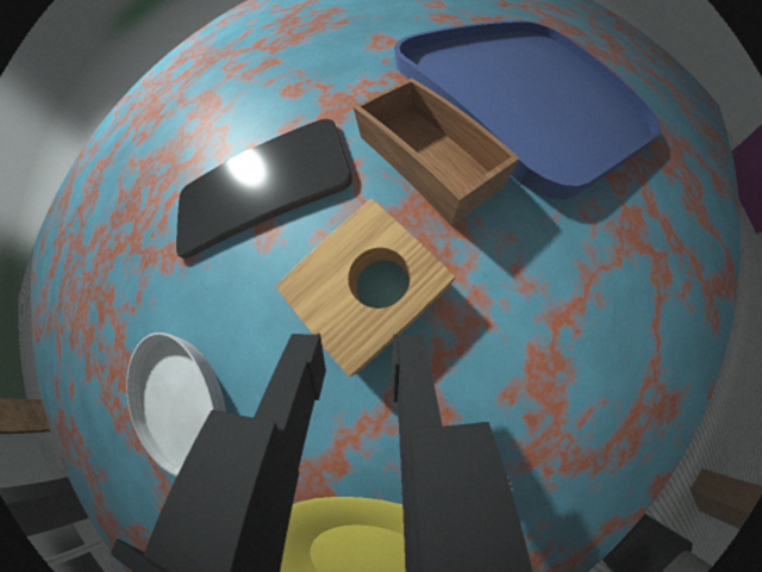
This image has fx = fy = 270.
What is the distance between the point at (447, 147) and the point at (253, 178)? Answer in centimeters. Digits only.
14.6
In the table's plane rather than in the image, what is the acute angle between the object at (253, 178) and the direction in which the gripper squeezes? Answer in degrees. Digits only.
17
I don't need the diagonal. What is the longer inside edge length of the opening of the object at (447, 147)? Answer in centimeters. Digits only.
9.2
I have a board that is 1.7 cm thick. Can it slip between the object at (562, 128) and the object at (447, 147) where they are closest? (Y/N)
N
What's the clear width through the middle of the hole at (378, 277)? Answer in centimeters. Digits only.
3.2
